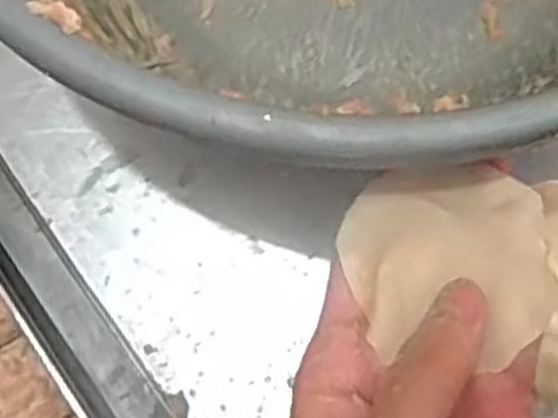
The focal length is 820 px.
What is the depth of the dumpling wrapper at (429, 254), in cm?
27.0
